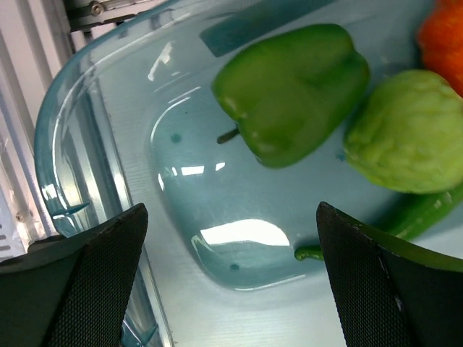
1. With 8.6 centimetres more along my pointing direction, would I still be short of the pepper? (yes/no)
No
2. In which direction and by how much should the end effector translate sideways to align with the pale green fruit located at [409, 134]?
10.1 centimetres to the right
3. Identify whether the orange fruit located at [445, 36] is left or right of the gripper in the image.
Right
4. How far left or right should I steer the arm to line up with the pepper?
3.5 centimetres to the right
5. How far does the hand have to reach forward to get level with the orange fruit located at [445, 36]?
Approximately 9.4 centimetres
